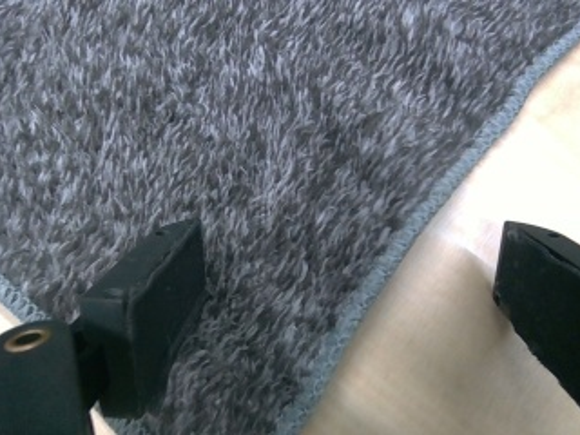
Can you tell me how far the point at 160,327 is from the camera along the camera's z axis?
71 mm

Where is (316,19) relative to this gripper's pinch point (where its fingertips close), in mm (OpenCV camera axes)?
(-8, -66, 6)

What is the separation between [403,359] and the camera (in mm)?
97

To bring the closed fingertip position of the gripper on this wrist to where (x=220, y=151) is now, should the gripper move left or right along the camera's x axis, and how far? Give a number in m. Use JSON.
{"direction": "left", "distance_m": 0.034}

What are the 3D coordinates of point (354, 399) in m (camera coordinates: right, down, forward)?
(0.016, 0.044, 0.094)

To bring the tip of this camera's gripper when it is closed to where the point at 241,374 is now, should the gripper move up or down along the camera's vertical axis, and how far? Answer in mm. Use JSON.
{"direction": "down", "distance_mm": 27}

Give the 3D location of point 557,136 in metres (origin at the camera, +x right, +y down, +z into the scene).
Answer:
(0.081, -0.025, 0.114)

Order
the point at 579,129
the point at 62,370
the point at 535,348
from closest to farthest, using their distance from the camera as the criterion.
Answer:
the point at 62,370 → the point at 535,348 → the point at 579,129

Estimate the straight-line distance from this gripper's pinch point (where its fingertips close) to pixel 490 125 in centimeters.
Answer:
5.6

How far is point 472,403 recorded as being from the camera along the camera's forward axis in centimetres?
9.2

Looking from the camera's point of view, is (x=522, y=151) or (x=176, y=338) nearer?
(x=176, y=338)

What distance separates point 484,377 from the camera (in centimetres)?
9.4

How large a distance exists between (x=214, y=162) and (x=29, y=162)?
4.9 cm

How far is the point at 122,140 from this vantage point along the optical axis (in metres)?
0.106

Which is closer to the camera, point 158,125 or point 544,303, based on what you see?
point 544,303

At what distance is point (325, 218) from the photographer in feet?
0.309

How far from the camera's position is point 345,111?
0.103m

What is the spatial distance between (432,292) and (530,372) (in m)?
0.030

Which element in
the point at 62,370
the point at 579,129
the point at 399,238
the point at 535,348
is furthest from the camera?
the point at 579,129

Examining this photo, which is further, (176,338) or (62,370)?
(176,338)

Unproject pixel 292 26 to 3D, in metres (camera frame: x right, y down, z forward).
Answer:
(0.001, -0.057, 0.118)

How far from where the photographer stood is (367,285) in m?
0.090

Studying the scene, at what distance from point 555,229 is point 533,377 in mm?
41

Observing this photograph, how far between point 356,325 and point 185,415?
0.042 m

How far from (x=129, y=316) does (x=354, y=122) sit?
0.069 meters

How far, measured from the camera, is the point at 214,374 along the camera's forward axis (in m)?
0.086
